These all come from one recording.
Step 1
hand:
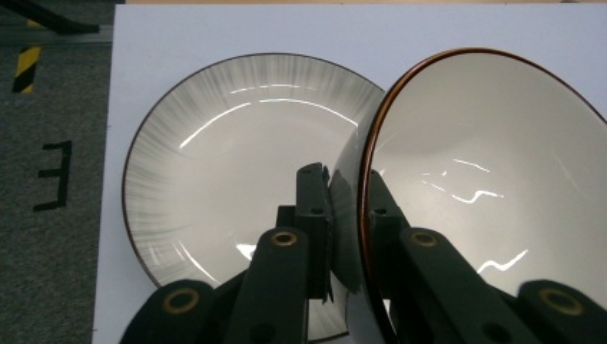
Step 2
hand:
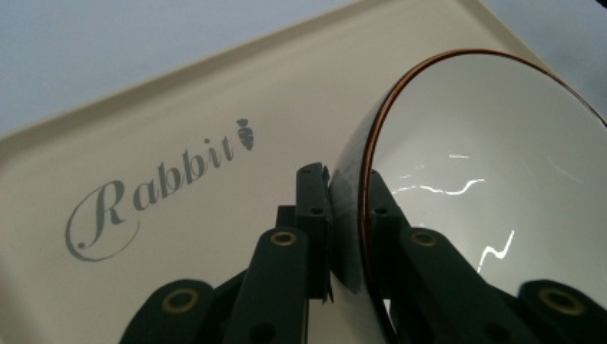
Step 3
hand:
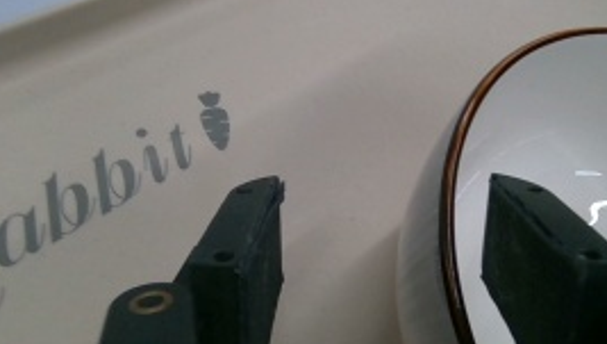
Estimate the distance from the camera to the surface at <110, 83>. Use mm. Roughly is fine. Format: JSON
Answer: {"value_mm": 151}
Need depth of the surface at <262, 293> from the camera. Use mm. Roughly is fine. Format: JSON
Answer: {"value_mm": 83}
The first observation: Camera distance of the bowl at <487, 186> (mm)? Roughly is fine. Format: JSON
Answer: {"value_mm": 121}
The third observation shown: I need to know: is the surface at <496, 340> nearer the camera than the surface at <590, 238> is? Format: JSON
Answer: {"value": false}
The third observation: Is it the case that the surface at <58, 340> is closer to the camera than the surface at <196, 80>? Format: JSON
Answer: {"value": true}
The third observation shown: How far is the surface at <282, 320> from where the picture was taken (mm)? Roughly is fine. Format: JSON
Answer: {"value_mm": 131}
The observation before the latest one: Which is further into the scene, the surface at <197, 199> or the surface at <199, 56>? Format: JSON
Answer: {"value": "surface at <199, 56>"}
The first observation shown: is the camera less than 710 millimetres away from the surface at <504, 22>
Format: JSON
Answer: {"value": true}
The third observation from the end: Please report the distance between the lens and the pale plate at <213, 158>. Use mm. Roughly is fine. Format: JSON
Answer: {"value_mm": 200}
